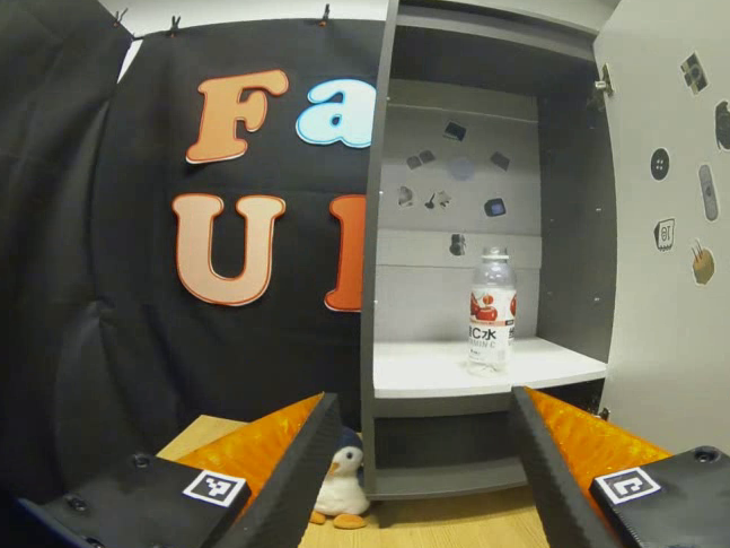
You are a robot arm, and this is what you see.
what is the distance from camera to point (253, 136) minus the distance to the small plush penguin near (341, 487) 37.2cm
what is the distance from camera to point (556, 167) minus the distance to point (500, 471) 15.1cm
what is the distance from camera to point (451, 346) minus the distance to point (591, 349) 16.6cm
what is the distance from camera to point (503, 127) minus the distance to the bottle near (492, 312) 23.3cm
Is the camera more than 200cm away from point (221, 64)? Write 1 for yes and 0 for no. 0
